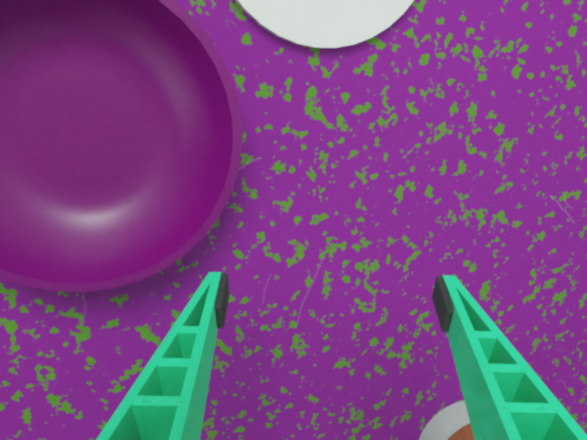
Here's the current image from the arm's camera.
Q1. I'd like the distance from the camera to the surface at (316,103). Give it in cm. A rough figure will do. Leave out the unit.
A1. 19

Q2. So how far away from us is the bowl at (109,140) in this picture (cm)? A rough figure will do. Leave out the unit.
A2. 17

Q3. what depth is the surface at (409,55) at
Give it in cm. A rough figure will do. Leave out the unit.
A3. 20

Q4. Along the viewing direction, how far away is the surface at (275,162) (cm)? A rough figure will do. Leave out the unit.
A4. 20

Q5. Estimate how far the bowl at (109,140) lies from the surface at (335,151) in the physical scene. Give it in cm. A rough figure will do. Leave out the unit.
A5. 9

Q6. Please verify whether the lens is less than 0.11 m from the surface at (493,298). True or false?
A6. false

